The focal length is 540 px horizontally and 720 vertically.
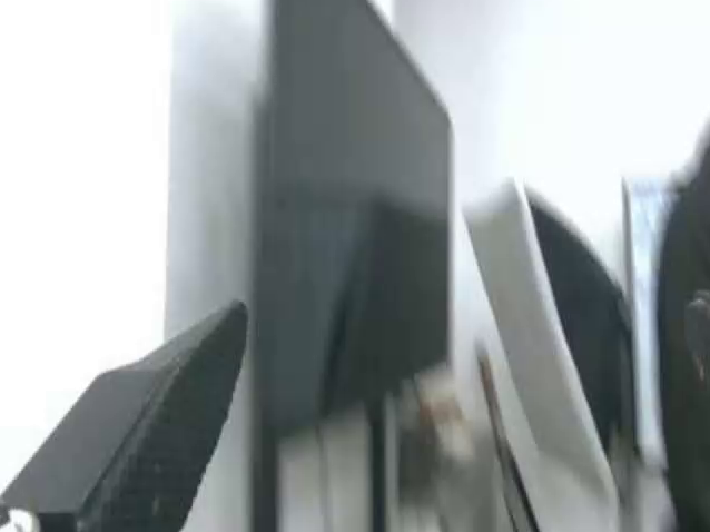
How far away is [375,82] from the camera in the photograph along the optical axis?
103.4cm

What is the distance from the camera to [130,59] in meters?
0.86

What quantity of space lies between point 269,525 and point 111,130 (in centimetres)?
51.2

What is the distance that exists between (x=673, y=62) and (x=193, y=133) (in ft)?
7.85

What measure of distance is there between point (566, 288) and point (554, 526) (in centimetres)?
146.4

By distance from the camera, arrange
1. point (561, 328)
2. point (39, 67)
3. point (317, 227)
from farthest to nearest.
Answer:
point (561, 328)
point (39, 67)
point (317, 227)

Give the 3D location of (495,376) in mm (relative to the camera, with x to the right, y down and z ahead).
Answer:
(706, 417, 2677)

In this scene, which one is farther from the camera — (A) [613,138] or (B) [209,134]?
(A) [613,138]

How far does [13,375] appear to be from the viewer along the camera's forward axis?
91.5 centimetres

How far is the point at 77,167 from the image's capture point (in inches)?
34.81

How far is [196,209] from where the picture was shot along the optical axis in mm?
901

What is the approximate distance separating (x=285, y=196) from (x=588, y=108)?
218.8cm

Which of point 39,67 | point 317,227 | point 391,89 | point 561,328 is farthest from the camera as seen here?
point 561,328

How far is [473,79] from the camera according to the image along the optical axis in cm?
267.8

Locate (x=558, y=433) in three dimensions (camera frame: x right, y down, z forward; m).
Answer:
(0.607, 0.377, 1.579)

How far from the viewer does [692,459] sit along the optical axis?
701 millimetres

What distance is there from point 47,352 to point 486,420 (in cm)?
209.5

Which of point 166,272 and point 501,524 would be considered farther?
point 501,524

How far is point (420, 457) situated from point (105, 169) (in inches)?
50.83

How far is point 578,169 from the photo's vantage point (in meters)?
2.50

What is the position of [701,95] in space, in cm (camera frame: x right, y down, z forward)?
(160.3, -59.3, 235.0)

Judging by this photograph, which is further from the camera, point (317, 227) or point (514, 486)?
point (514, 486)

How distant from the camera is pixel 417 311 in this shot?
4.058ft
